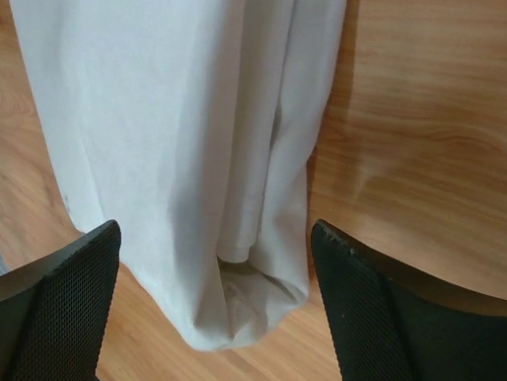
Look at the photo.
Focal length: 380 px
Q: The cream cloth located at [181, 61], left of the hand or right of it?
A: left
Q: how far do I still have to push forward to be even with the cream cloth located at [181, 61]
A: roughly 0.043 m
